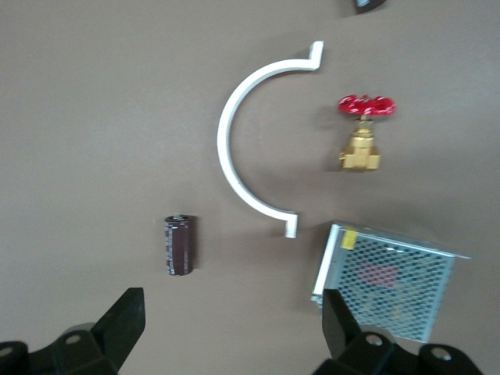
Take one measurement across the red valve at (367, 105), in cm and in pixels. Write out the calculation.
Physical span ≈ 5.2 cm
Opposite edges: (338, 103), (395, 107)
Span in pixels = √((395 − 338)² + (107 − 103)²) = 57 px
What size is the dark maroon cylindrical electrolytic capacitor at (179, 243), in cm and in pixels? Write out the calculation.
Physical span ≈ 6.6 cm
Opposite edges: (179, 215), (179, 275)
Span in pixels = 275 − 215 = 60 px
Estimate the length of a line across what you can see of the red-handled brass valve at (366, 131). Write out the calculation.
Physical span ≈ 7.3 cm
Opposite edges: (366, 95), (366, 169)
Span in pixels = 169 − 95 = 74 px
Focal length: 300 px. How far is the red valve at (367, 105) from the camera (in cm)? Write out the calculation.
Distance from the camera = focal length × physical span ÷ span in pixels = 300 × 5.2 ÷ 57 = 27.4 cm
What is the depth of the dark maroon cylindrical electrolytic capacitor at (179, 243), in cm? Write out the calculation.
Distance from the camera = focal length × physical span ÷ span in pixels = 300 × 6.6 ÷ 60 = 33.0 cm
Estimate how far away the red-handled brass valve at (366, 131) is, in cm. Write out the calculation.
Distance from the camera = focal length × physical span ÷ span in pixels = 300 × 7.3 ÷ 74 = 29.6 cm
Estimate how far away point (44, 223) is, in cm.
35.8
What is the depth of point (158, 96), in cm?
33.0
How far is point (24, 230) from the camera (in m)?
0.360
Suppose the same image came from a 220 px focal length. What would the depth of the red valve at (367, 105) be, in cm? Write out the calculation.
Distance from the camera = focal length × physical span ÷ span in pixels = 220 × 5.2 ÷ 57 = 20.1 cm
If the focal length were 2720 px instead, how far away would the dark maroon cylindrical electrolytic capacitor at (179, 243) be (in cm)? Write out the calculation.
Distance from the camera = focal length × physical span ÷ span in pixels = 2720 × 6.6 ÷ 60 = 299.2 cm
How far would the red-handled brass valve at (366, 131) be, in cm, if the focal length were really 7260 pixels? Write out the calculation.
Distance from the camera = focal length × physical span ÷ span in pixels = 7260 × 7.3 ÷ 74 = 716.2 cm
